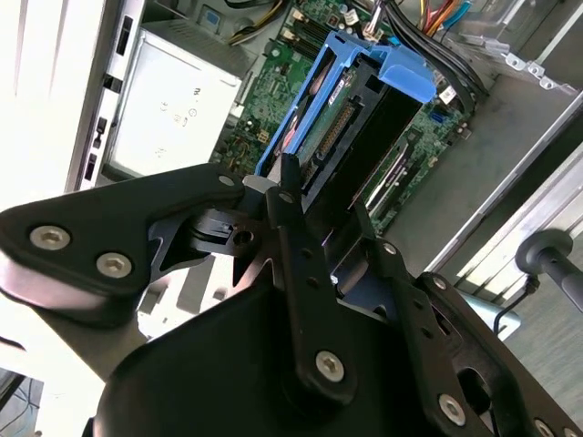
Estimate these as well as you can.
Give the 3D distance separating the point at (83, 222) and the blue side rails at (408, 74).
Approx. 10 cm.
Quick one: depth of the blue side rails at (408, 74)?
Approx. 12 cm.
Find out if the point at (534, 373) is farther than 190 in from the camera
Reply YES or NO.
NO.
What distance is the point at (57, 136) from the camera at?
Approx. 28 cm.
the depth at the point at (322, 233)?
Approx. 15 cm.
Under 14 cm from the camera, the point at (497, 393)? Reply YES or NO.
YES.
